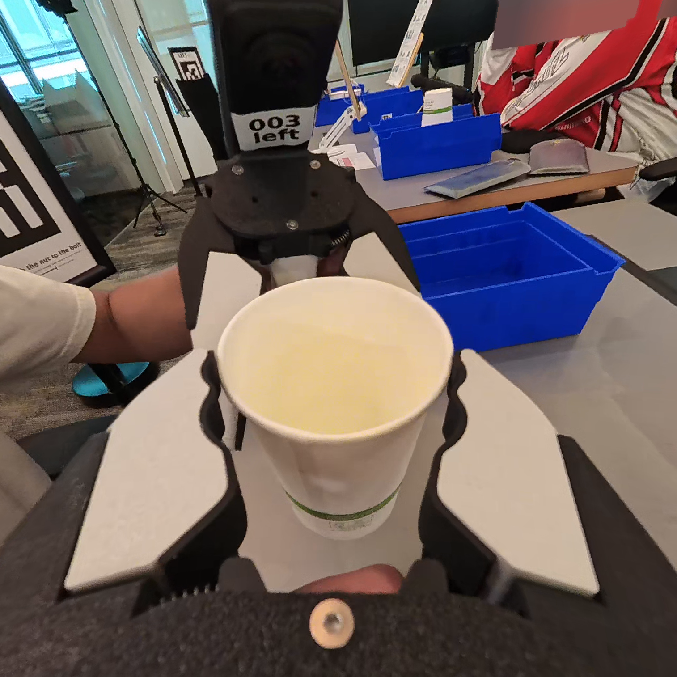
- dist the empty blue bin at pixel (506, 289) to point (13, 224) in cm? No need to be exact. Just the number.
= 69
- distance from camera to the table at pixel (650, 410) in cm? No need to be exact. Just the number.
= 36
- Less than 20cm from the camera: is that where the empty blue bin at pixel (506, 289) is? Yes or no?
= No
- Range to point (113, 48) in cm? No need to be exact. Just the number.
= 405
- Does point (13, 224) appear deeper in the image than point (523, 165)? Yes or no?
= No
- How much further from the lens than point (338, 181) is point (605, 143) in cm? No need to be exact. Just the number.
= 91
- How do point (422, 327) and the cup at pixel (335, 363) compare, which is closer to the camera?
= point (422, 327)
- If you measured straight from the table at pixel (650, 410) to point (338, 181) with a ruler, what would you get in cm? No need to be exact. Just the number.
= 38
